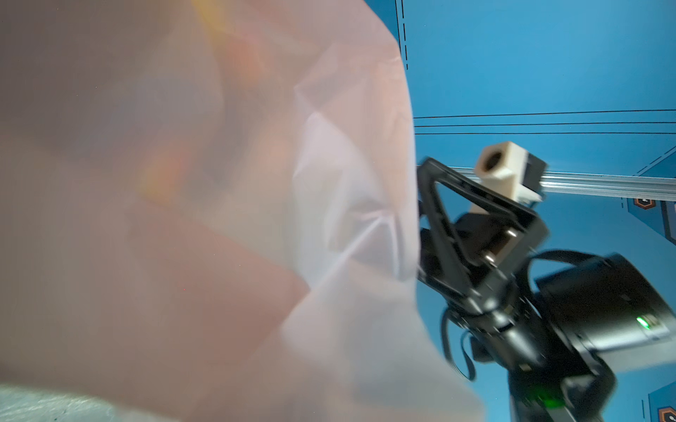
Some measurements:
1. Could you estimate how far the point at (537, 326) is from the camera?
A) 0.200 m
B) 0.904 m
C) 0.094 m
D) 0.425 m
A
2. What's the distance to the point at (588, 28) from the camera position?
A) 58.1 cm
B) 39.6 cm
B
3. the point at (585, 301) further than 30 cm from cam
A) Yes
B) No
B
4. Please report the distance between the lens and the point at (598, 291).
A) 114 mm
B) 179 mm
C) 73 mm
B
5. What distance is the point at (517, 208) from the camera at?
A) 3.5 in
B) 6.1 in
B
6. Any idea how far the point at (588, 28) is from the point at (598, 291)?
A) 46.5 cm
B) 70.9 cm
A
